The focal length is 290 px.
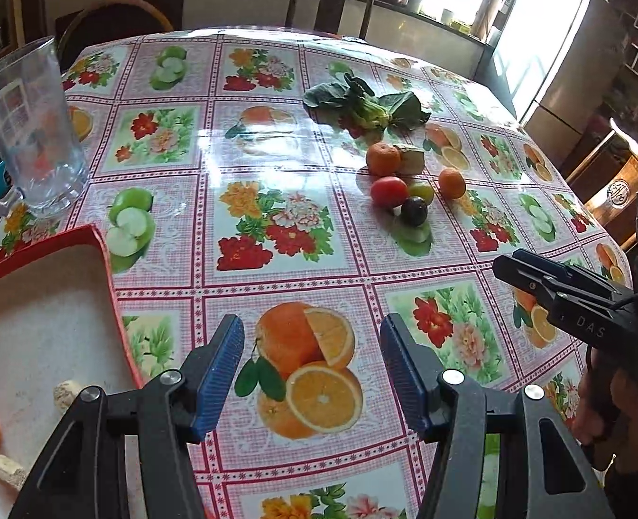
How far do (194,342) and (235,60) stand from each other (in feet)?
1.177

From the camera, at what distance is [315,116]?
32.7 cm

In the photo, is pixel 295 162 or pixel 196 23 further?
pixel 196 23

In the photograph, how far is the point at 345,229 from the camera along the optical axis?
246 millimetres

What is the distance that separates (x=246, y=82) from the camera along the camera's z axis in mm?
316

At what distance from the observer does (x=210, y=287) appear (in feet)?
0.629

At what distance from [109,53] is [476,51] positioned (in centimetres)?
191.6

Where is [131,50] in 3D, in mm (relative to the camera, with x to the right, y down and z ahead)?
(-263, -289, 265)

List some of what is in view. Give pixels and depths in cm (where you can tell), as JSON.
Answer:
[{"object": "fruit-print tablecloth", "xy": [279, 228], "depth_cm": 23.0}, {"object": "red-rimmed tray", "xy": [106, 285]}]

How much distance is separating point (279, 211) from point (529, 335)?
0.880ft

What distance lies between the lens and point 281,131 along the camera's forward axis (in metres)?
0.299

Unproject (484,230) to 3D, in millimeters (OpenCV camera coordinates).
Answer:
(188, -31, 292)

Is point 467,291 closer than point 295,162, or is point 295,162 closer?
point 467,291

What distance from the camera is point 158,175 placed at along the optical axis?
9.22 inches

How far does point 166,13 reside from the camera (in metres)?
0.919

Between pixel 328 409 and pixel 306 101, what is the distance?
0.335 meters

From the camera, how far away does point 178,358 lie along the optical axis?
0.160 meters

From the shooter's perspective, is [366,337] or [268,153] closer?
[366,337]
